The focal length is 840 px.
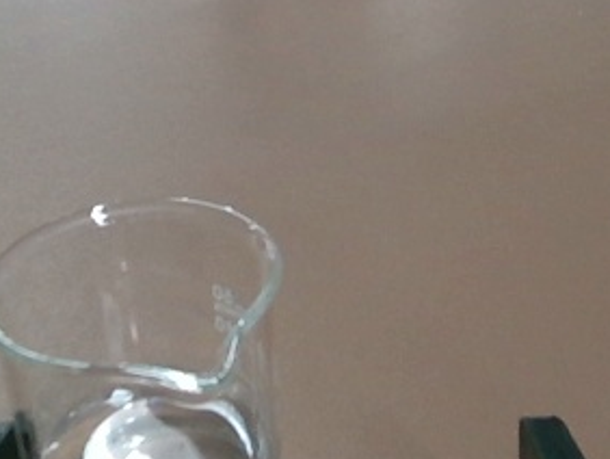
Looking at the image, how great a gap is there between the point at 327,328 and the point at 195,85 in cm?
18.0

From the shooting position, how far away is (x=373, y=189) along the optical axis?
0.282m

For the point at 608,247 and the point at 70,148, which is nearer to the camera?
the point at 608,247

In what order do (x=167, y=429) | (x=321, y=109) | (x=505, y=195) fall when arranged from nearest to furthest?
(x=167, y=429), (x=505, y=195), (x=321, y=109)

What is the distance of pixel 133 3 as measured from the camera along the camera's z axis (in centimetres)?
48.5

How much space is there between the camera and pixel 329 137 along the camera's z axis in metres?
0.316

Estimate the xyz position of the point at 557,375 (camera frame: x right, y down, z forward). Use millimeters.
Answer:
(60, 34, 201)

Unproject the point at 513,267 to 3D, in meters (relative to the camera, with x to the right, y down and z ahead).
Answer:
(0.060, 0.010, 0.240)

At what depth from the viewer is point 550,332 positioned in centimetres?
21.5

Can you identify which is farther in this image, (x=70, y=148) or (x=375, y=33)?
(x=375, y=33)

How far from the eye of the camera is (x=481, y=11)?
44.8 cm

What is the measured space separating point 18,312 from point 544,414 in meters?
0.123

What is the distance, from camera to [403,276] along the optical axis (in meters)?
0.238

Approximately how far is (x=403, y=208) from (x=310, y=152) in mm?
51

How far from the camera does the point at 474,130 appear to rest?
0.318m

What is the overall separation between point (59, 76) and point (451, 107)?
0.178 meters

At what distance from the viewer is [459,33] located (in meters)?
0.419

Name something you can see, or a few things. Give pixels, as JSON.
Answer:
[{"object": "small clear glass beaker", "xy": [139, 405]}]
